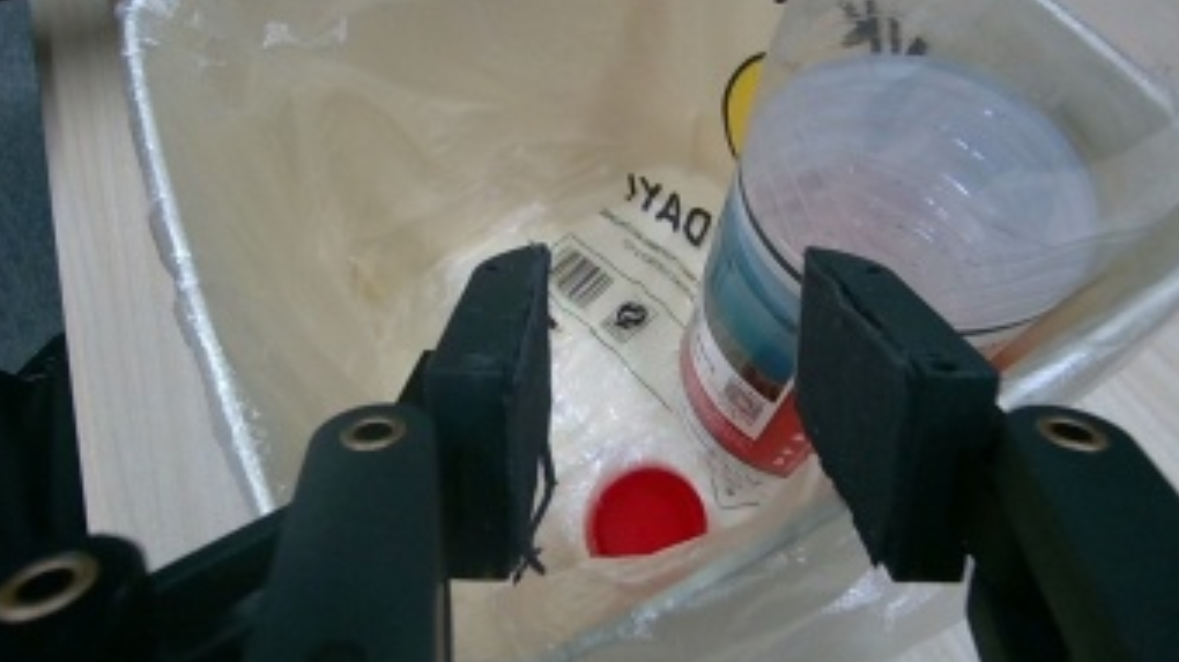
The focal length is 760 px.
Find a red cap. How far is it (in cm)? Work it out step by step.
Position in the image: (650, 511)
Edge pixels: (591, 511), (705, 511)
Apparent span = 705 - 591 = 114 px
Real span ~ 3.4 cm
Distance = focal length * real span / apparent span = 760 * 3.4 / 114 = 22.7 cm
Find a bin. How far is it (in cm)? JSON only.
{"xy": [188, 188], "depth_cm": 12.7}
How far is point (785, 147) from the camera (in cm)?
13.3
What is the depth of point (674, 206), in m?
0.28
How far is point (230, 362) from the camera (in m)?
0.11
